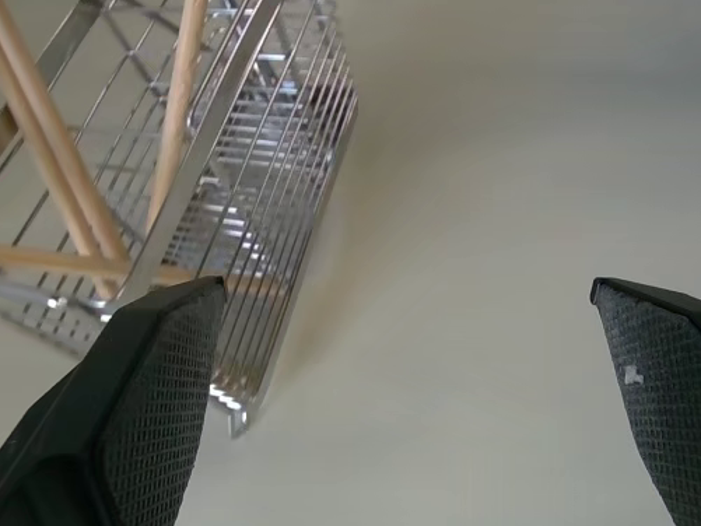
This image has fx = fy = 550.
Q: Find the distance between pixel x=235, y=326 and the camera. (in centimetres)
A: 27.5
Q: Give me the difference in range between pixel x=66, y=150 and pixel x=174, y=444, the first being farther. (in centimetres)
A: 13.2
Q: Would you say pixel x=333, y=330 sits under 36 cm away from the camera? Write 1 for yes and 0 for no.
A: 1
Q: Distance of pixel x=627, y=302 relative to pixel x=174, y=444 (centimetres)?
A: 7.4
Q: distance from camera to pixel x=627, y=302 (centimetres)?
A: 9.1
Q: What is the distance between the camera and pixel x=253, y=407 (centimetres)?
A: 26.5
Q: What depth would a depth sensor at the camera report for pixel x=262, y=25 (centimetres)?
A: 20.2
